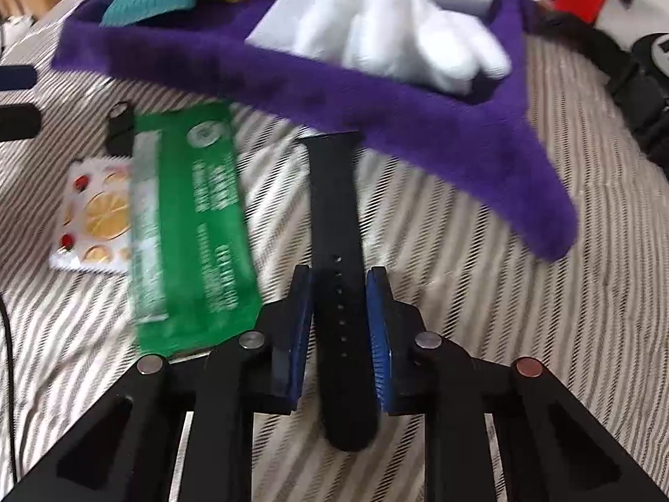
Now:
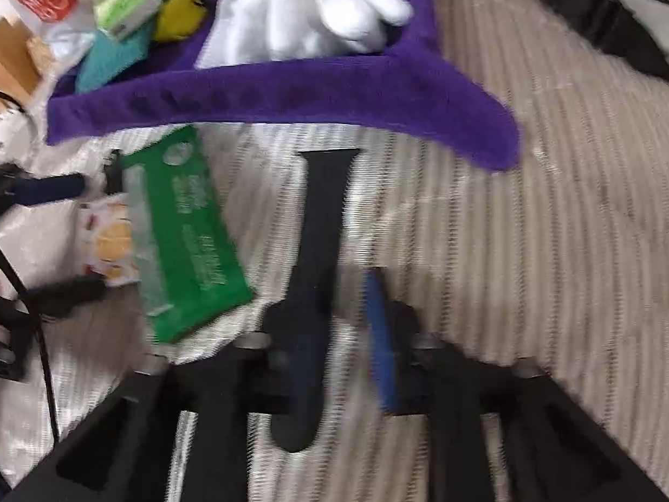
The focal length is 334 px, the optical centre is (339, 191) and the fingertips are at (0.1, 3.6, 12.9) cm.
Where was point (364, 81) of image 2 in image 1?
[451, 129]
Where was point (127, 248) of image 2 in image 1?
[122, 229]
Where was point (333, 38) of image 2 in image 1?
[419, 64]
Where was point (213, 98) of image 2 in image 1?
[265, 84]
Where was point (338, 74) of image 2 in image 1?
[422, 110]
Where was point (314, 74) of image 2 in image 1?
[394, 100]
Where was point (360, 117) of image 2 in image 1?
[426, 161]
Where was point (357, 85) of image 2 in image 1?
[441, 130]
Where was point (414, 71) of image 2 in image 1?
[508, 140]
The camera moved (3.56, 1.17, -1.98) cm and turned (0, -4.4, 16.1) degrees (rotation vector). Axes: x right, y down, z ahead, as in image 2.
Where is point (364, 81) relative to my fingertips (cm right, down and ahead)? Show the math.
Match in image 1: (451, 129)
Lens distortion: small
Corrected for the turn = (451, 129) rotated by (0, 4.4, -16.1) degrees = (458, 94)
Disparity in x = 458 - 364 = 94 px
Pixels from centre = 458 - 339 = 119 px
Depth = (focal length * move right - pixels from centre * move ahead) / disparity = (334 * 3.56 - 119 * (-1.98)) / 94 = (1189.04 - (-235.62)) / 94 = 1424.66 / 94 = 15.2 cm
Right of the camera ≈ 1.2 cm
Down from the camera ≈ -5.2 cm
Offset = (right, down, depth) - fingertips = (1.2, -5.2, 15.2) - (0.1, 3.6, 12.9) = (1.1, -8.8, 2.3) cm
Between the fingers? no
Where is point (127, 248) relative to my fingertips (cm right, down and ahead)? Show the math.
Match in image 1: (122, 229)
Lens distortion: too large to triangulate
Depth by eye ≈ 15.4 cm
Right of the camera ≈ -11.6 cm
Down from the camera ≈ 3.1 cm
Offset = (right, down, depth) - fingertips = (-11.6, 3.1, 15.4) - (0.1, 3.6, 12.9) = (-11.7, -0.5, 2.5) cm
Between the fingers? no
